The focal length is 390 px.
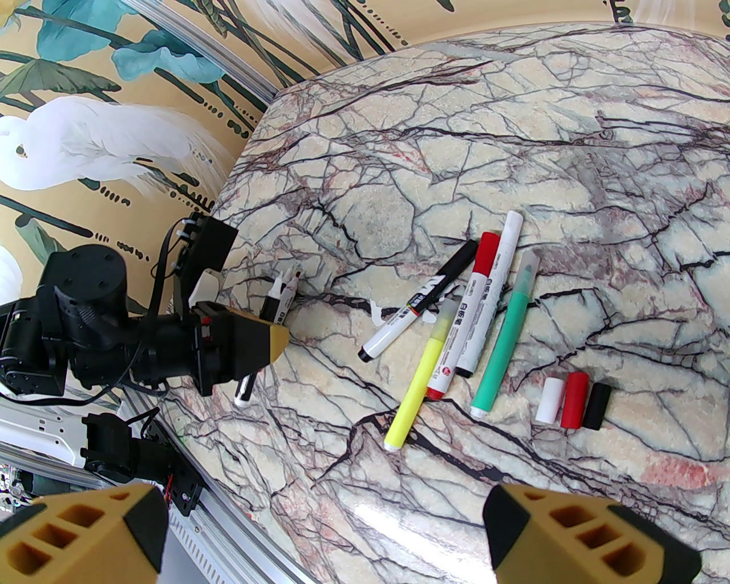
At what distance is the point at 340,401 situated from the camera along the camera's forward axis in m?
0.36

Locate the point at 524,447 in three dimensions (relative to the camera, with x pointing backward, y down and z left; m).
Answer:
(-0.230, 0.108, -0.139)

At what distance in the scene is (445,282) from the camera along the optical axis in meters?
0.32

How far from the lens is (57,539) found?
0.05m

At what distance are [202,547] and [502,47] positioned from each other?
76.8cm

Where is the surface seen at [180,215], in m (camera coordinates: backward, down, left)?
(-0.769, -0.173, 0.319)

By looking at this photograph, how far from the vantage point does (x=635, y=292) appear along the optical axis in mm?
209

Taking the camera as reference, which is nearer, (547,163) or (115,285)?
(115,285)

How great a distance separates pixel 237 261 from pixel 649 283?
53.7 centimetres

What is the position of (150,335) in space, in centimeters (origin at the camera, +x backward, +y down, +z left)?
(-28.4, 3.2, 14.4)

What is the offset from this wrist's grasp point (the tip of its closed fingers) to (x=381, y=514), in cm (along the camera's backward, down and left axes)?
(-19.0, 13.3, -4.1)

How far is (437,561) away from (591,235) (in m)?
0.28

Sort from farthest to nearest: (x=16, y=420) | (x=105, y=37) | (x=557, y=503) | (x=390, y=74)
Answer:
1. (x=105, y=37)
2. (x=390, y=74)
3. (x=16, y=420)
4. (x=557, y=503)

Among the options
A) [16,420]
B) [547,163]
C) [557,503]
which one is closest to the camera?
[557,503]

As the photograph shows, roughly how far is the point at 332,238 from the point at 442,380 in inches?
9.18

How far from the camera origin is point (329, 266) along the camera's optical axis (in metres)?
0.44

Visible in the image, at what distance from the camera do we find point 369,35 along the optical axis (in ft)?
1.81

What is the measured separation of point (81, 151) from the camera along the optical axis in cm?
59.3

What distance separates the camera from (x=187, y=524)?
429mm

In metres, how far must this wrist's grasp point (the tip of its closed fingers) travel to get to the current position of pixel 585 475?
0.21

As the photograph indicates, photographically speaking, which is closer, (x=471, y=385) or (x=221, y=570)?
(x=471, y=385)

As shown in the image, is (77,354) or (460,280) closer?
(77,354)

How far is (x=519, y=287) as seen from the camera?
0.27 m

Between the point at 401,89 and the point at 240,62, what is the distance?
0.47 m

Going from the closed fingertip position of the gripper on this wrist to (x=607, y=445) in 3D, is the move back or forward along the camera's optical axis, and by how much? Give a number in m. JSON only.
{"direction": "forward", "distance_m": 0.098}

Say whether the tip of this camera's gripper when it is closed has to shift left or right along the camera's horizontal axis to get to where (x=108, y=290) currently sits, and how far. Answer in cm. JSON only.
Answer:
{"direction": "left", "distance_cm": 14.6}

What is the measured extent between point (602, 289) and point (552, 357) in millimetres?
66
